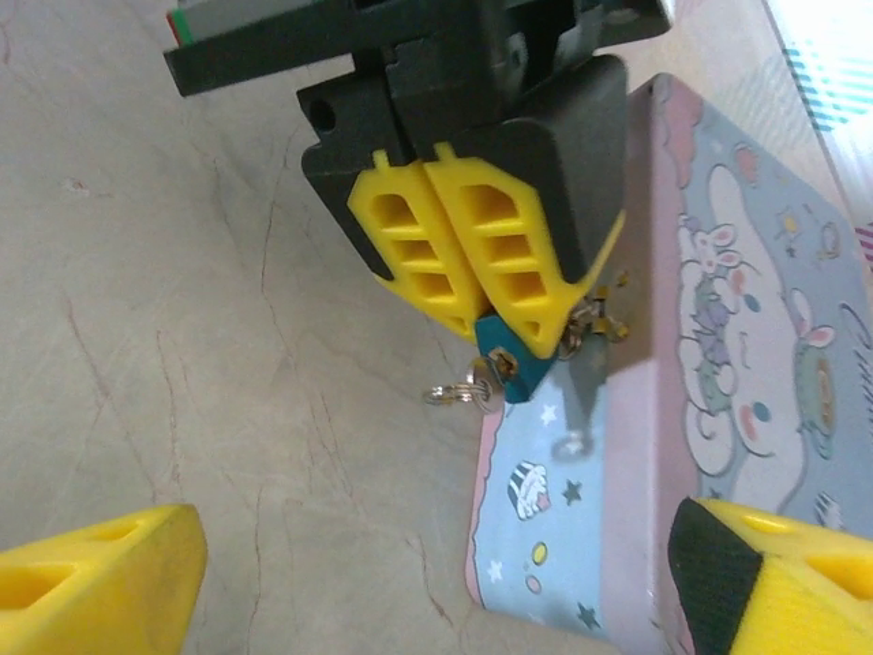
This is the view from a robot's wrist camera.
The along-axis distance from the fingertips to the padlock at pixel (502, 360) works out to 4 cm.
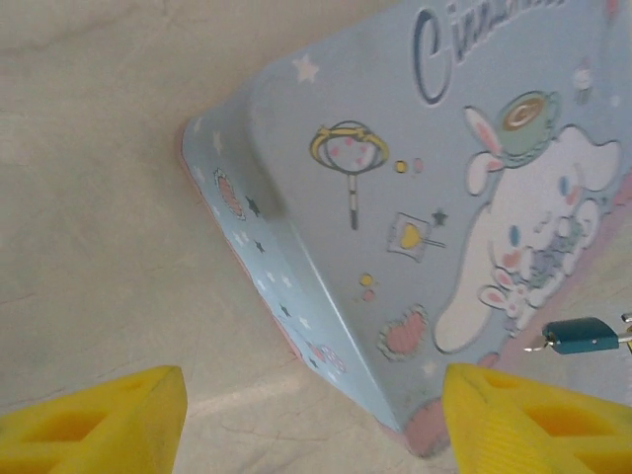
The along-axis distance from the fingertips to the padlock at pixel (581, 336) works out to 7 cm.
